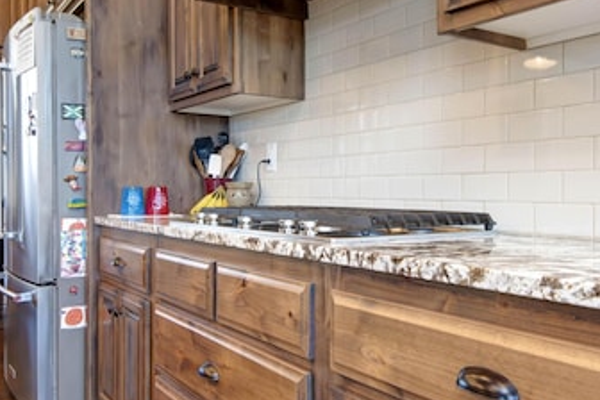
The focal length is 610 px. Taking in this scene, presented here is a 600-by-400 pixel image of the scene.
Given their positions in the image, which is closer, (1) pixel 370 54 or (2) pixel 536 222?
(2) pixel 536 222

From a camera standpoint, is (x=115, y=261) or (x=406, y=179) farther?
(x=115, y=261)

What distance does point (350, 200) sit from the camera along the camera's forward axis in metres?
2.16

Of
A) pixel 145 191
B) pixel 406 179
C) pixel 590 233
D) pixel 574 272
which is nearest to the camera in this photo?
pixel 574 272

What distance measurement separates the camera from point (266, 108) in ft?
8.57

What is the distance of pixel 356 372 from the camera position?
1.09 metres

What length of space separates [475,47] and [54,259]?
1.91 meters

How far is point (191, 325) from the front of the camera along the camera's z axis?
5.61 ft

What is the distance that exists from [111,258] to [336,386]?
149cm

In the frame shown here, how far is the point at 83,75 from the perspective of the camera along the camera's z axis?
104 inches

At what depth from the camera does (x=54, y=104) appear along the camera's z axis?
102 inches

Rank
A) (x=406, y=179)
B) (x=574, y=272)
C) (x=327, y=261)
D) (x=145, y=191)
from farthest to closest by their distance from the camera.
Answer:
(x=145, y=191) > (x=406, y=179) > (x=327, y=261) > (x=574, y=272)

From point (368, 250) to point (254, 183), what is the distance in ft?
5.30

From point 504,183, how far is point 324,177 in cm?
84

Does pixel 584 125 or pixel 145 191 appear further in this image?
pixel 145 191

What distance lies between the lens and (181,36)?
2.61 meters

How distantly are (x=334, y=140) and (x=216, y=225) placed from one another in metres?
0.62

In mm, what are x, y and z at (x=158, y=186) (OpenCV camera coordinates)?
(-634, -62, 2742)

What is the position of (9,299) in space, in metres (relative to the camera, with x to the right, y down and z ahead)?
(-1.41, 0.48, 3.00)

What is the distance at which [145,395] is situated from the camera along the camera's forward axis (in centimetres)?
205

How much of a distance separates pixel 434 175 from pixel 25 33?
1.96 metres

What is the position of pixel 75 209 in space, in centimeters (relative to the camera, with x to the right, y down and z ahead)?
(-95, 4, 262)

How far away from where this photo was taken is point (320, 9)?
7.57 feet
